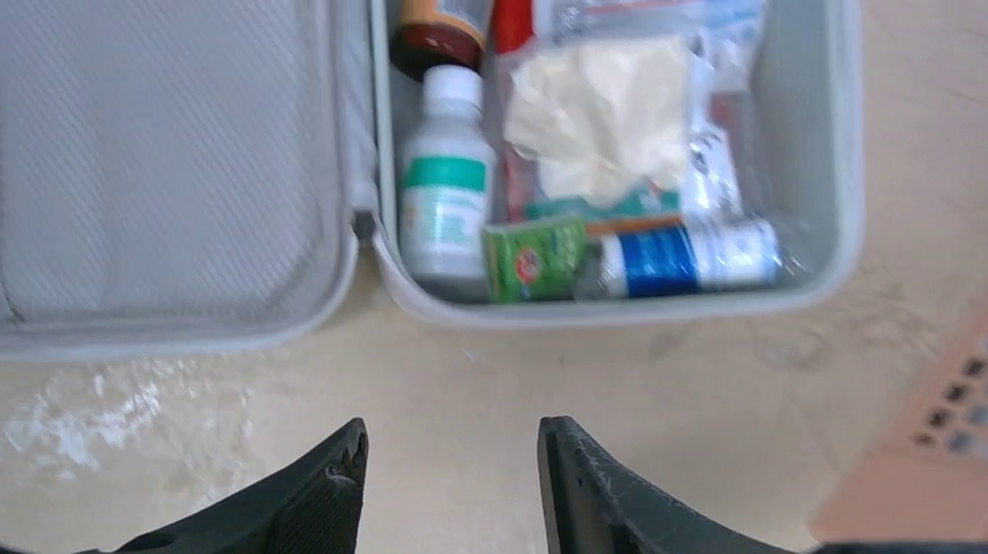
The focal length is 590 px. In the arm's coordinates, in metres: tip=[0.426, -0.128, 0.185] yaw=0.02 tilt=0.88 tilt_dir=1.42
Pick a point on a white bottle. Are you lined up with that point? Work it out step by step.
White bottle: at (449, 179)
Where the gripper would land, going straight down: (417, 387)
Error right in the picture ≈ 0.009 m
Error up in the picture ≈ 0.097 m
Picture right, in the arm's axes = (cos(yaw), sin(yaw)) = (cos(0.02), sin(0.02)) = (1.000, 0.020)
Picture up, in the arm's axes = (-sin(yaw), cos(yaw)) = (-0.020, 1.000)
Move = error right · picture right + error up · picture up = 0.009 · (1.000, 0.020) + 0.097 · (-0.020, 1.000) = (0.007, 0.097) m
New position = tip + move = (0.426, -0.128) + (0.007, 0.097) = (0.433, -0.031) m
Distance to move = √(0.007² + 0.097²) = 0.097 m
Lined up (within 0.02 m)? 0.097 ≥ 0.02, so no
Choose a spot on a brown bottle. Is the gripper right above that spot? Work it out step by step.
Brown bottle: at (440, 34)
Where the gripper would land, going straight down: (417, 387)
Error right in the picture ≈ 0.005 m
Error up in the picture ≈ 0.163 m
Picture right, in the arm's axes = (cos(yaw), sin(yaw)) = (cos(0.02), sin(0.02)) = (1.000, 0.020)
Picture up, in the arm's axes = (-sin(yaw), cos(yaw)) = (-0.020, 1.000)
Move = error right · picture right + error up · picture up = 0.005 · (1.000, 0.020) + 0.163 · (-0.020, 1.000) = (0.002, 0.163) m
New position = tip + move = (0.426, -0.128) + (0.002, 0.163) = (0.428, 0.035) m
Distance to move = √(0.002² + 0.163²) = 0.163 m
Lined up (within 0.02 m)? 0.163 ≥ 0.02, so no
